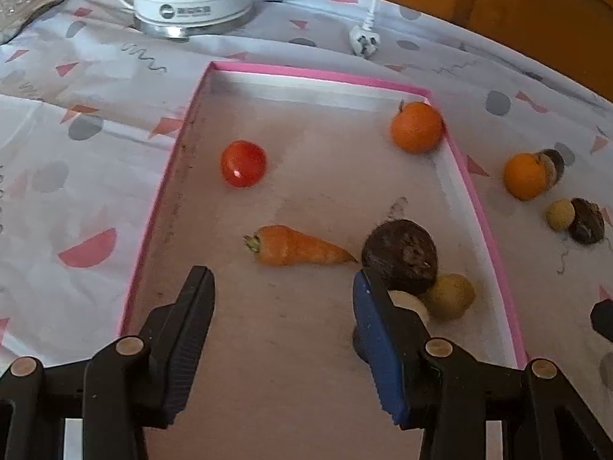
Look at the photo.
Input: To bring the dark fruit at (400,253) to the red tomato at (243,158), should the robot move it toward the left or the right side of the image?
Output: left
Input: The carrot is fixed in place; which horizontal direction should the dark fruit at (400,253) be shifted to reach it?
Output: left
Input: How far should the pink-rimmed tray at (283,441) move left/right, up/down and forward/back, in the camera's frame, to reach where the red tomato at (243,158) is? [mm] Use signs: + is left and down and forward.
Output: (+24, -128, +85)
Input: Given a maximum jaw aperture of 50 millimetres, is the red tomato at (243,158) narrow enough to be grasped between the jaws?
Output: yes
Input: To reach the pink-rimmed tray at (283,441) in this image, which way should the carrot go vertically?
Output: down
Input: Should the red tomato at (243,158) go down or up in the frame in order to reach the dark fruit at (400,253)?
Output: down
